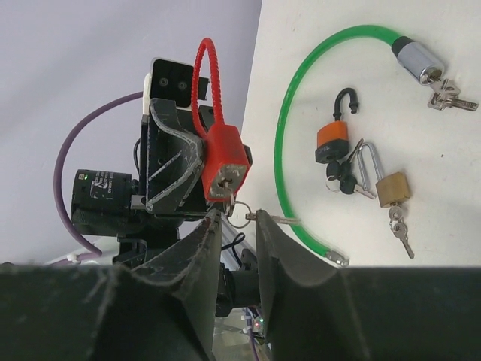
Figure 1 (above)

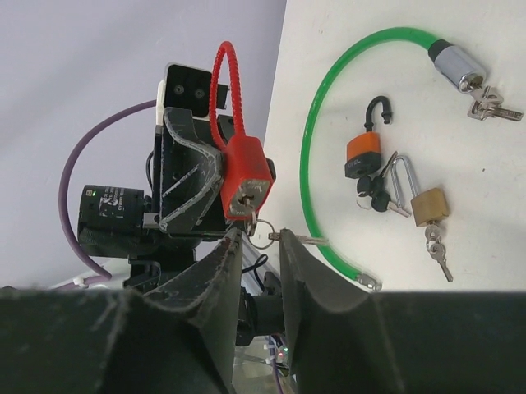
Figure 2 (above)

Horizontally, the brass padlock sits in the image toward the right.
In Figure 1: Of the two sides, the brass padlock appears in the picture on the right.
